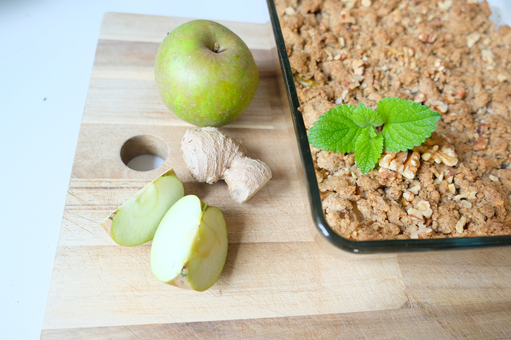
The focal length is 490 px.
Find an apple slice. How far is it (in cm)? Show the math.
Pixel: (190, 245)
Edge pixels: (182, 287), (198, 198)
Size in pixels = √((198 - 182)² + (287 - 198)²) = 90 px
Real size ≈ 5.7 cm
Depth = focal length · real size / size in pixels = 490 · 5.7 / 90 = 31.0 cm
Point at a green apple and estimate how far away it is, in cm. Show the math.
Pixel: (205, 73)
Edge pixels: (175, 29), (237, 117)
Size in pixels = √((237 - 175)² + (117 - 29)²) = 108 px
Real size ≈ 7.7 cm
Depth = focal length · real size / size in pixels = 490 · 7.7 / 108 = 34.9 cm
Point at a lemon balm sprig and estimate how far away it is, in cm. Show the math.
Pixel: (365, 132)
Edge pixels: (308, 137), (439, 118)
Size in pixels = √((439 - 308)² + (137 - 118)²) = 132 px
Real size ≈ 9.4 cm
Depth = focal length · real size / size in pixels = 490 · 9.4 / 132 = 34.9 cm
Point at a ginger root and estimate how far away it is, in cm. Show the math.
Pixel: (223, 162)
Edge pixels: (183, 137), (261, 186)
Size in pixels = √((261 - 183)² + (186 - 137)²) = 92 px
Real size ≈ 6.6 cm
Depth = focal length · real size / size in pixels = 490 · 6.6 / 92 = 35.2 cm
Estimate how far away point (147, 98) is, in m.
0.394
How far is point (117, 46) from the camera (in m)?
0.414
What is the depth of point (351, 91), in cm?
39.4
